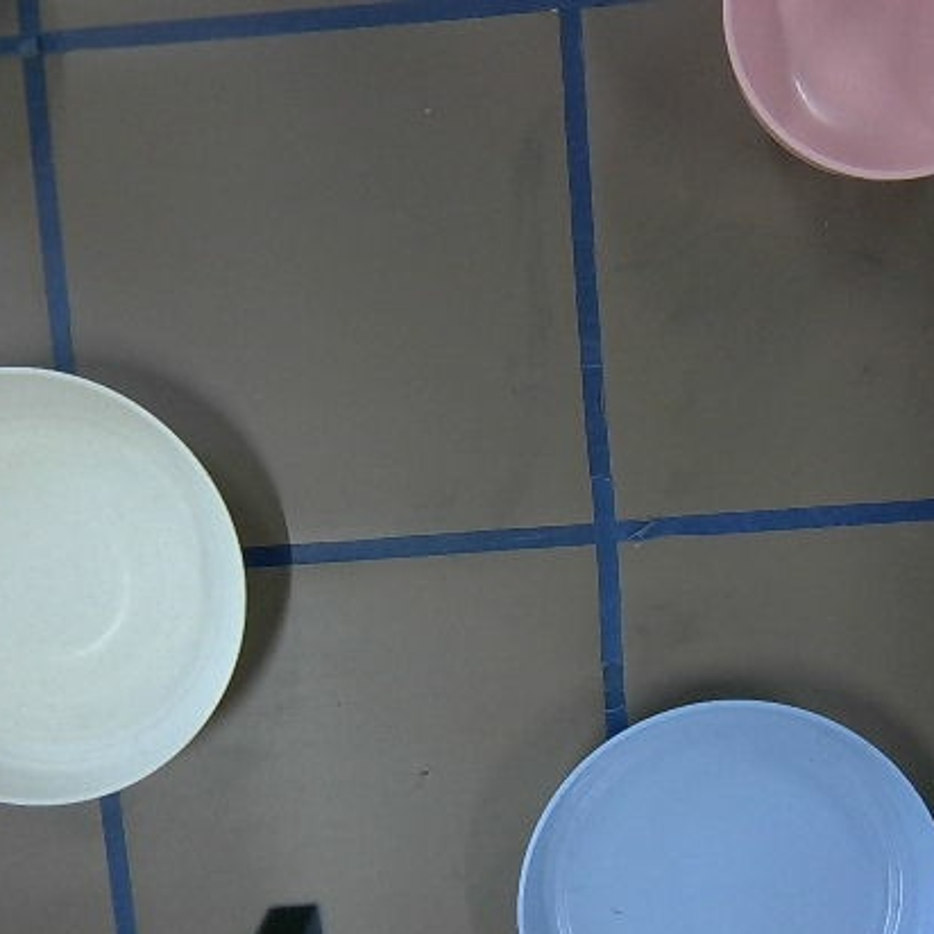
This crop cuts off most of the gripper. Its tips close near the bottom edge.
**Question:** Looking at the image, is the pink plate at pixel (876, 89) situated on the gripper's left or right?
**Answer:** Right

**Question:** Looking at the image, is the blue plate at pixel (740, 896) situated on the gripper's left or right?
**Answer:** Right

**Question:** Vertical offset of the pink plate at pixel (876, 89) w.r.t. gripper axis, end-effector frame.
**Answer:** 9.1 inches up

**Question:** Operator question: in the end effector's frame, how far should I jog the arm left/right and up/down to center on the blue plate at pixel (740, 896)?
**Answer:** 2.9 inches right and 5.7 inches down

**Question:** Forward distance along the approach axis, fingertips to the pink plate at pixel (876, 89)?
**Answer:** 12.9 inches

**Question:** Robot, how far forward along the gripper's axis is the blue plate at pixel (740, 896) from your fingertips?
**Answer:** 13.3 inches

